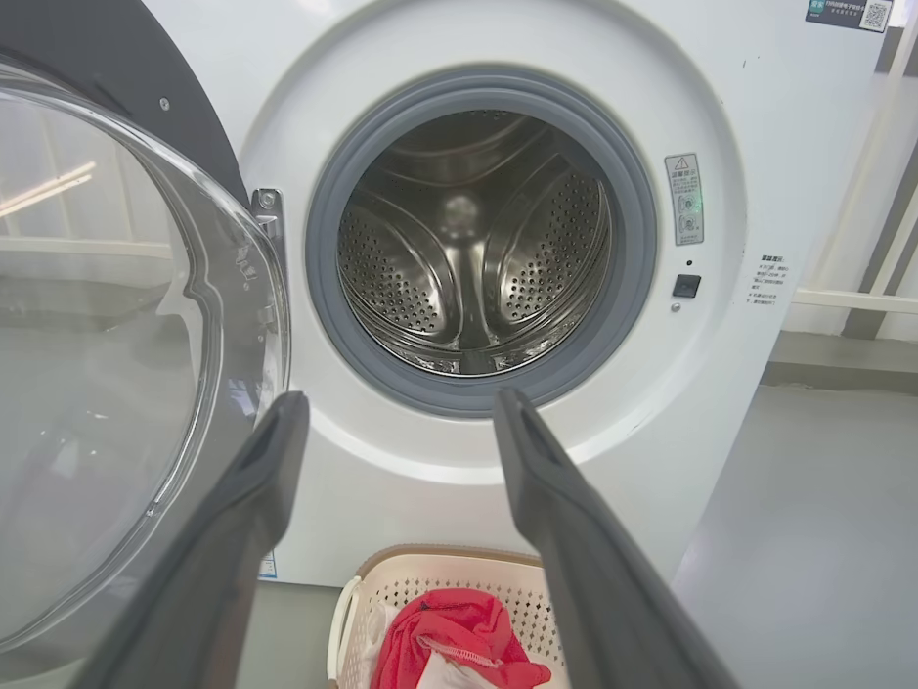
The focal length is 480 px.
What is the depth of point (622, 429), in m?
0.50
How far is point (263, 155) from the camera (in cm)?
41.8
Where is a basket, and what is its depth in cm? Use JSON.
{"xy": [411, 570], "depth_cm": 54.8}
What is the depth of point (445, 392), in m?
0.52
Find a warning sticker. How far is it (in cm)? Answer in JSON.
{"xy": [679, 163], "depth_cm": 40.2}
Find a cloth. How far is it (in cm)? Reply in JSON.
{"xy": [450, 623], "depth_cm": 42.2}
